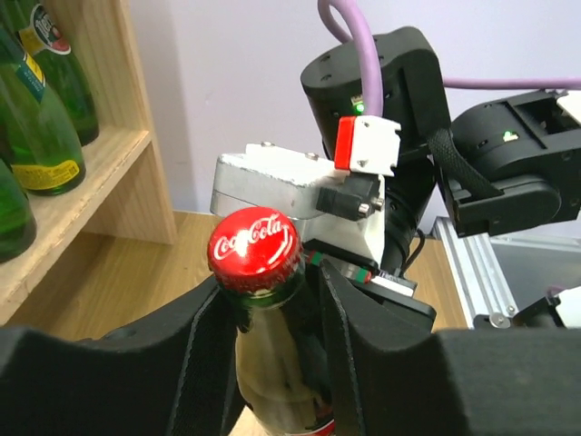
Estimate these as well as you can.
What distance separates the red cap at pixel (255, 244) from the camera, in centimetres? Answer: It's roughly 9.9 centimetres from the lens.
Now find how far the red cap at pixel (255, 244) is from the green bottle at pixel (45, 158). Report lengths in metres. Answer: That's roughly 0.312 metres.
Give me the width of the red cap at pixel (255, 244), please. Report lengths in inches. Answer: It's about 1.0 inches across.
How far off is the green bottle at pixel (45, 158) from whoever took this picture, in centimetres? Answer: Looks like 31.7 centimetres.
